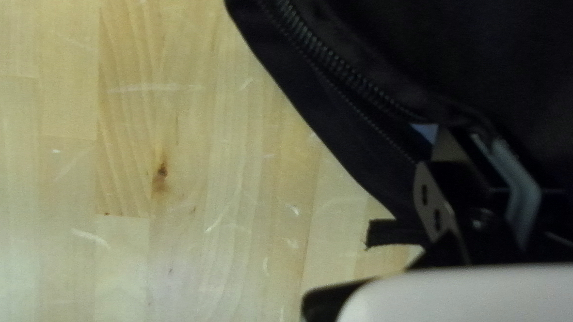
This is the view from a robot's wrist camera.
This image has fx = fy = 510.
How far is the surface at (503,178) to the surface at (126,63), in centimetres? Tell me briefly.
Around 17.7 cm.
How far is the surface at (138,37) to the surface at (182,19), in centimetres? Tell me briefly.
Around 2.2 cm.
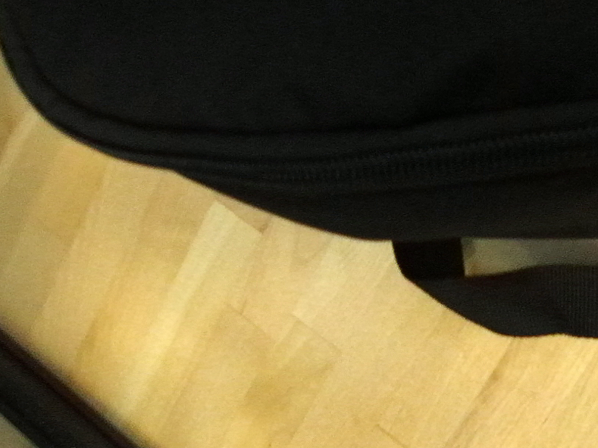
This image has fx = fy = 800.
How far is the surface at (558,160) to the surface at (377,25), in centimetres? Tell me briefly.
Around 4.8 cm.
How far is the surface at (554,72) to the surface at (496,95), in centimetres? Tell me briefly.
Around 1.2 cm.
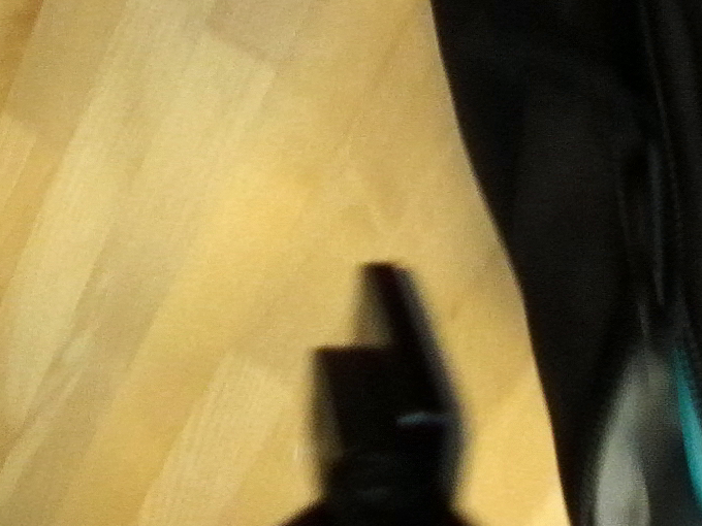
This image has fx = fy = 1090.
How far is the surface at (409,68) to the surface at (306,61), in centimetres? Tell me briefly.
Around 3.2 cm.
How far is the surface at (6,390) to the surface at (169,392), in centimetres? Tell me briefly.
Around 7.1 cm.
